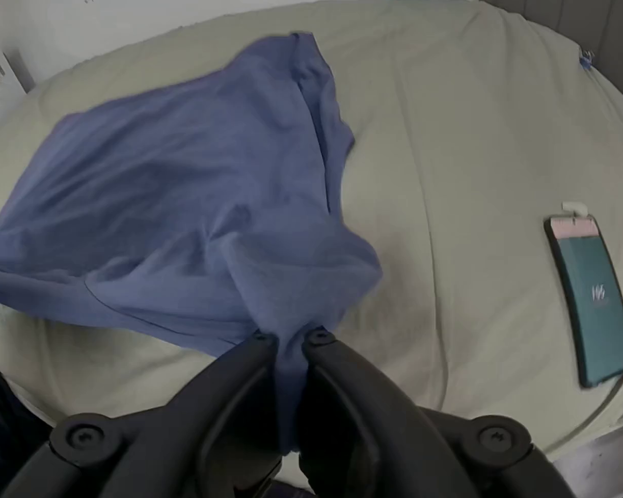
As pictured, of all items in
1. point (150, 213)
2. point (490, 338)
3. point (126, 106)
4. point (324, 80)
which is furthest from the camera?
point (126, 106)

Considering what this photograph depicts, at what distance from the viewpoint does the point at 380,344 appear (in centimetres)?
20.4

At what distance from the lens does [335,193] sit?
0.266 meters

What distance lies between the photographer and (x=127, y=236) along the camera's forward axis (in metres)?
0.252

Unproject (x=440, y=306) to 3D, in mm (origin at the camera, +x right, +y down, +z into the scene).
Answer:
(100, 47, 210)

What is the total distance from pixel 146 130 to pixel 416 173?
367mm

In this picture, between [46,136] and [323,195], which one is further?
[46,136]

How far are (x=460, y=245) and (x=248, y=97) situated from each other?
0.311 m

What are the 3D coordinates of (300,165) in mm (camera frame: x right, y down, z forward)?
(-10, -80, 270)

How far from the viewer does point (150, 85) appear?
45.3 centimetres

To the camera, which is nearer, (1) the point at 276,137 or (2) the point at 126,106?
(1) the point at 276,137

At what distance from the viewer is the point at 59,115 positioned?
0.477 m

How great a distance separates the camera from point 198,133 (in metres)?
0.323

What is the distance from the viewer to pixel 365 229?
251mm

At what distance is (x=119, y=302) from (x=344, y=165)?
242 mm

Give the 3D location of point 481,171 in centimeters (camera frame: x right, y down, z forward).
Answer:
(18.1, -7.4, 26.4)

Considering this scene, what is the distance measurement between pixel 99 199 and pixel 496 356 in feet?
1.395

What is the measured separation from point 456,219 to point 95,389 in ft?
1.183

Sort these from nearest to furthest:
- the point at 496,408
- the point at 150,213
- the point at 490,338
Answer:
1. the point at 496,408
2. the point at 490,338
3. the point at 150,213

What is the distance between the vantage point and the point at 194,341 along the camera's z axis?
19.1 cm

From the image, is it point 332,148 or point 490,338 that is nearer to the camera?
point 490,338

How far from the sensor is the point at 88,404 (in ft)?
0.613

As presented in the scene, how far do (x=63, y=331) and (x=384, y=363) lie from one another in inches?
12.06
